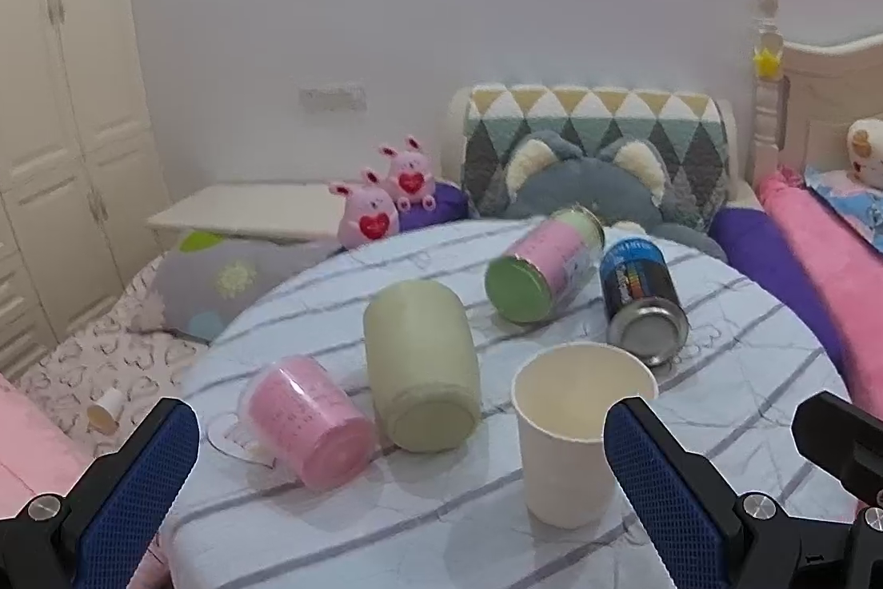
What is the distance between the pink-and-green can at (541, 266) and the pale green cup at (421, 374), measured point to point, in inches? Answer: About 6.3 inches apart.
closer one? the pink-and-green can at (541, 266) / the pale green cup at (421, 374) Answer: That would be the pale green cup.
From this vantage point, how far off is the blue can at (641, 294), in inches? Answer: The blue can at (641, 294) sits about 12.9 inches away.
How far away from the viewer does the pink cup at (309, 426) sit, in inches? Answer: Roughly 10.4 inches from the viewpoint.
